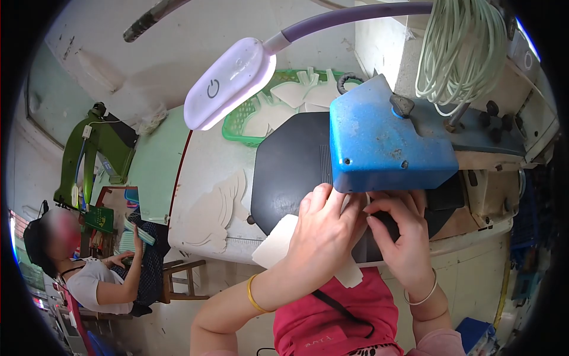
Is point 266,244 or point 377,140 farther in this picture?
point 266,244

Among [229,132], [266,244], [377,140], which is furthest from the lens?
[229,132]

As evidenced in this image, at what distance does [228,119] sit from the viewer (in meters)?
0.443

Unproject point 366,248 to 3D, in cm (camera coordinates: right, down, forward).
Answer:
(10.1, 8.6, 20.1)

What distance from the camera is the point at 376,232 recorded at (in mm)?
180

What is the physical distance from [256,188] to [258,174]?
0.020 m

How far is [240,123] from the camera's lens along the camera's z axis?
0.485 meters

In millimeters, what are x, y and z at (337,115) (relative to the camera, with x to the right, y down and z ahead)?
(42, -52, 138)

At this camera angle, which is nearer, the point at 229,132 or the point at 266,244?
the point at 266,244

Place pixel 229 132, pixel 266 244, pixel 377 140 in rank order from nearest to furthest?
pixel 377 140, pixel 266 244, pixel 229 132

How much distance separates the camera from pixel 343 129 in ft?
0.434

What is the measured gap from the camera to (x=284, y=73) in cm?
48.6

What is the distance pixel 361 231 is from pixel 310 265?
8.5 cm

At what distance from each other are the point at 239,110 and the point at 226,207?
0.872 feet

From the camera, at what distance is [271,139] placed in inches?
11.02

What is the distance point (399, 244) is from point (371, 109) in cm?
14.0

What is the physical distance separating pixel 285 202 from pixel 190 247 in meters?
0.356

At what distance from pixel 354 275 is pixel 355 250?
0.032 meters

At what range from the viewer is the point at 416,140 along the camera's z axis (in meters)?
0.117

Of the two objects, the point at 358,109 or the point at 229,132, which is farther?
the point at 229,132

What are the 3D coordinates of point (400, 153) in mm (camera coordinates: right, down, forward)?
(86, -19, 117)

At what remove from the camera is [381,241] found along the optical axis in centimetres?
17.2

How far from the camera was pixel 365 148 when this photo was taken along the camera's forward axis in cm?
12.3
